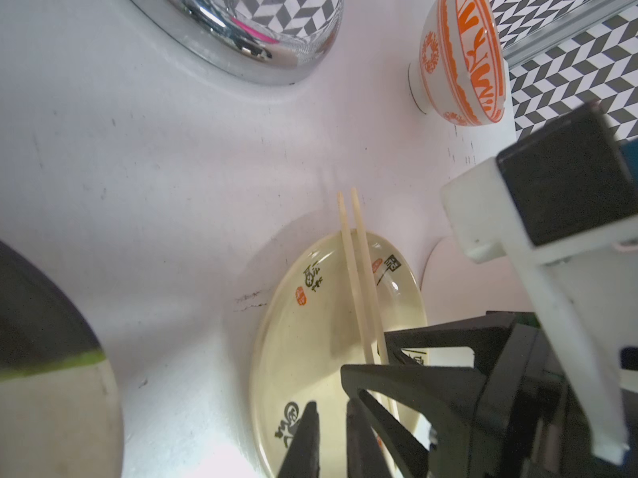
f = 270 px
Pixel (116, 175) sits 11 cm from the camera.
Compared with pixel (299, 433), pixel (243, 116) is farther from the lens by 8 cm.
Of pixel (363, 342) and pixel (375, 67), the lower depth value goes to pixel (363, 342).
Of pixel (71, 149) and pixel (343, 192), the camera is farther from pixel (343, 192).
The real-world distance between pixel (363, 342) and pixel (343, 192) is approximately 10 cm.
